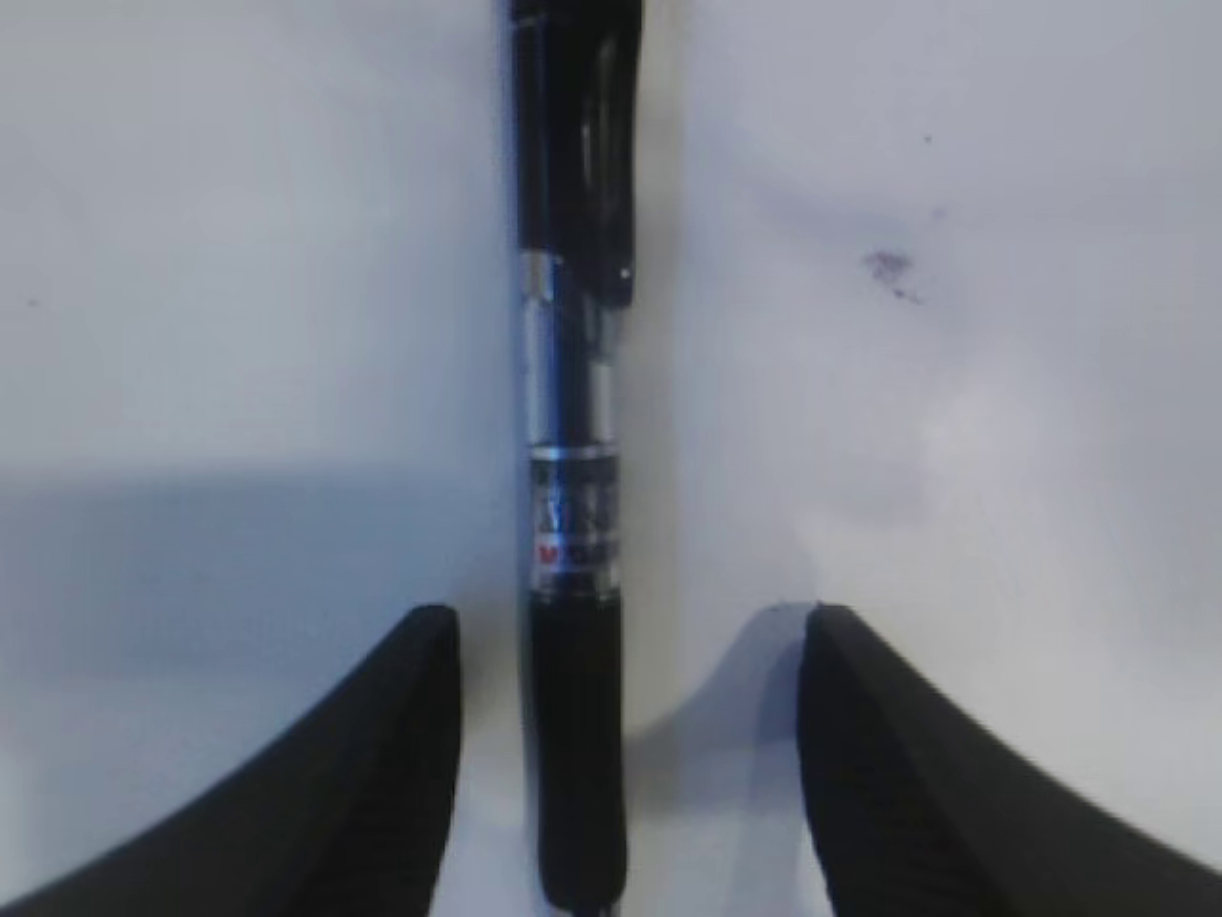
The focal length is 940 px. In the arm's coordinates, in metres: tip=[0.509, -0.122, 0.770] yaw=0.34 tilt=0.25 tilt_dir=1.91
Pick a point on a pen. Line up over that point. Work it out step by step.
Pen: at (573, 553)
Spot straight below the gripper: (629, 676)
Offset right in the image ≈ -0.007 m
Offset up in the image ≈ 0.019 m
Image right, in the arm's axes = (cos(yaw), sin(yaw)) = (cos(0.34), sin(0.34)) = (0.943, 0.333)
Image up, in the arm's axes = (-sin(yaw), cos(yaw)) = (-0.333, 0.943)
Move = offset right × image right + offset up × image up = -0.007 × (0.943, 0.333) + 0.019 × (-0.333, 0.943) = (-0.013, 0.016) m
New position = tip + move = (0.509, -0.122) + (-0.013, 0.016) = (0.496, -0.106) m
Length of the move = √((-0.013)² + 0.016²) = 0.021 m
Lined up to begin with (within 0.02 m)? 0.021 ≥ 0.02, so no
